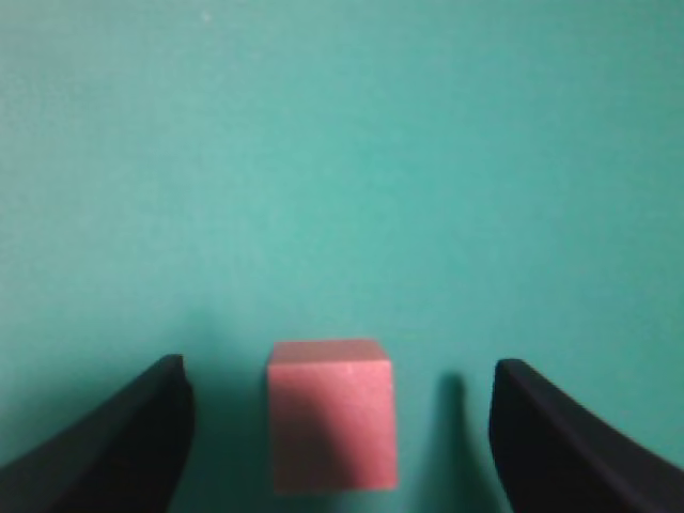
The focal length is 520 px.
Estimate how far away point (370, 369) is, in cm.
12.5
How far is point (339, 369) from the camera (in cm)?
12.5
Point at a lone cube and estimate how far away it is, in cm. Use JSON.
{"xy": [330, 428], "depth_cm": 12.5}
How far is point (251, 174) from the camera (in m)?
0.151
